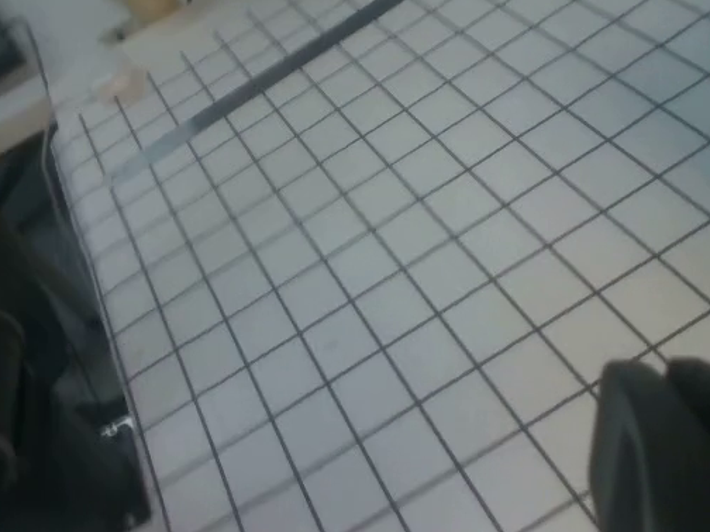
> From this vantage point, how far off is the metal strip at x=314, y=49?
74.1 centimeters
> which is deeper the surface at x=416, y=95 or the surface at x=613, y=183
the surface at x=416, y=95
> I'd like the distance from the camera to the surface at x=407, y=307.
52.9 centimeters
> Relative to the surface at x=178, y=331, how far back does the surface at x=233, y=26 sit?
23.9 centimeters
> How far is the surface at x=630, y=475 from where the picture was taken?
10.3 centimeters
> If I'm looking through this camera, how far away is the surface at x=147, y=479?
50.8 centimeters
